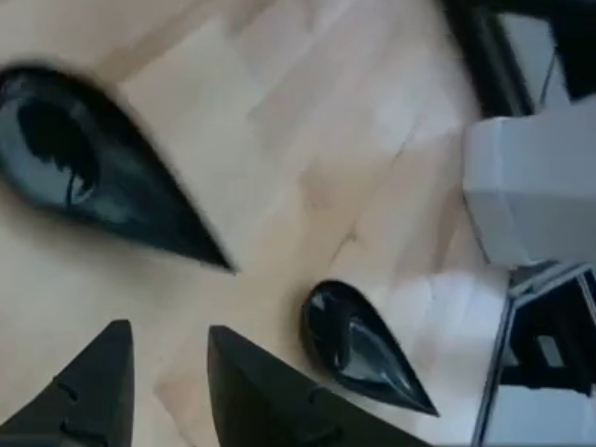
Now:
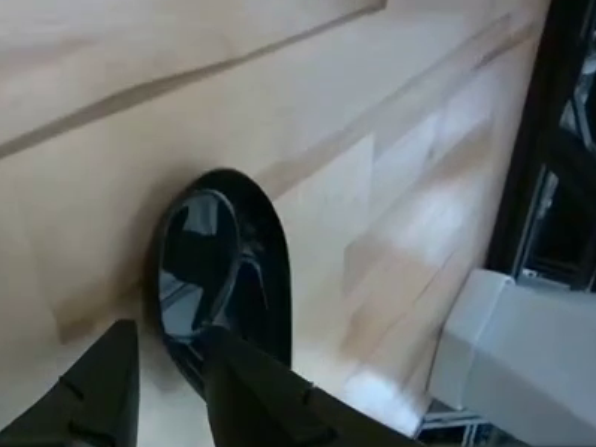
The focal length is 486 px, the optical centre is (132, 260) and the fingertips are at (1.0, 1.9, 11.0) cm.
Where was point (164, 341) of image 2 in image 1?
[38, 207]
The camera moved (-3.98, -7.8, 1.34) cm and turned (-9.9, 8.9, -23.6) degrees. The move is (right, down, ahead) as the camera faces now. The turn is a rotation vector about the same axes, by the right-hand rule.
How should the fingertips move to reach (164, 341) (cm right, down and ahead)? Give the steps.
In image 1: (38, 207)
Lens distortion: small
Without the rotation = (38, 207) rotated by (9.9, -8.9, 23.6) degrees = (3, 65)
Parallax in y = 65 - 341 = -276 px
Pixels from centre = 65 - 260 = -195 px
Depth = (focal length × move down - pixels from centre × move ahead) / parallax = (486 × (-7.8) - (-195) × 1.34) / (-276) = (-3790.8 - (-261.3)) / (-276) = -3529.5 / (-276) = 12.8 cm
Right of the camera = (x - centre x) × depth / focal length = (164 - 132) × 12.8 / 486 = 0.8 cm
Down from the camera = (y - centre y) × depth / focal length = (341 - 260) × 12.8 / 486 = 2.1 cm
From the fingertips = (right, down, depth) - fingertips = (0.8, 2.1, 12.8) - (1.0, 1.9, 11.0) = (-0.2, 0.2, 1.8) cm
Between the fingers? no
